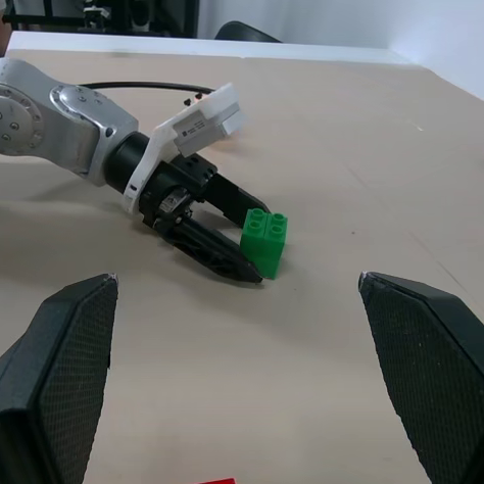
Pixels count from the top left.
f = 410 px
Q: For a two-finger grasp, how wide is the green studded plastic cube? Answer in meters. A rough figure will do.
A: 0.03 m
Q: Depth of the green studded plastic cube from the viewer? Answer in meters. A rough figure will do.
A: 0.27 m
